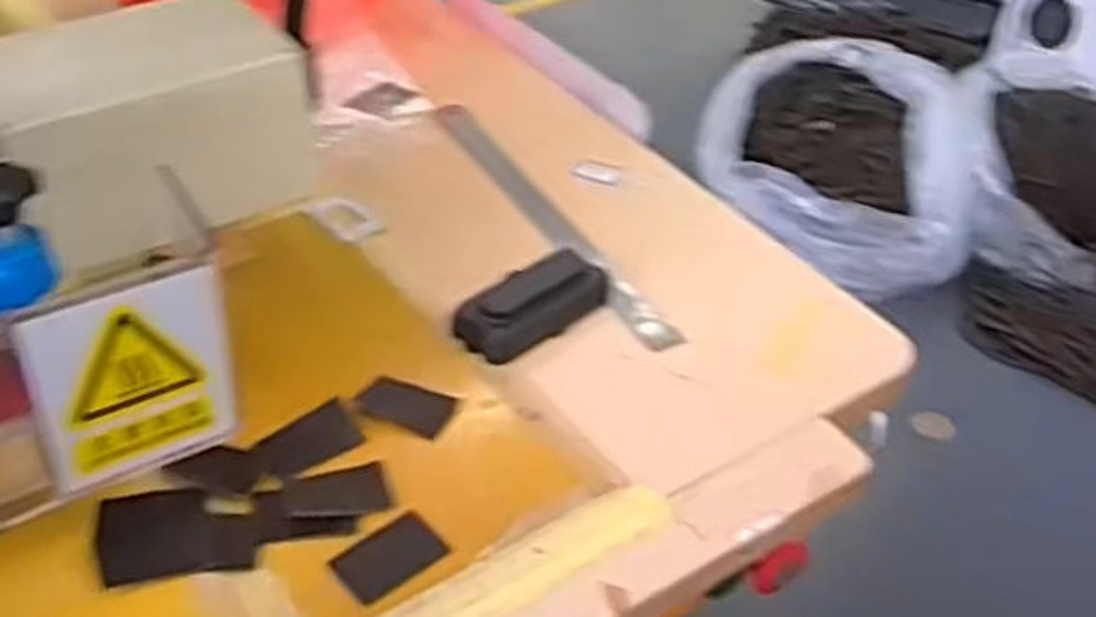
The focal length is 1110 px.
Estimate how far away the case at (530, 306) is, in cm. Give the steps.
Opposite edges: (464, 345), (602, 269)
Real span: about 10.0 cm
Apparent span = sqrt((602 - 464)^2 + (345 - 269)^2) = 158 px
Distance = focal length * real span / apparent span = 1110 * 10.0 / 158 = 70.3 cm
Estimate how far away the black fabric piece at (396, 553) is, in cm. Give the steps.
Opposite edges: (345, 587), (433, 530)
Real span: about 5.3 cm
Apparent span = sqrt((433 - 345)^2 + (587 - 530)^2) = 105 px
Distance = focal length * real span / apparent span = 1110 * 5.3 / 105 = 56.0 cm
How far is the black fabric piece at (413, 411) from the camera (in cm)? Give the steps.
Opposite edges: (360, 391), (449, 421)
Real span: about 5.4 cm
Apparent span = sqrt((449 - 360)^2 + (421 - 391)^2) = 94 px
Distance = focal length * real span / apparent span = 1110 * 5.4 / 94 = 63.8 cm
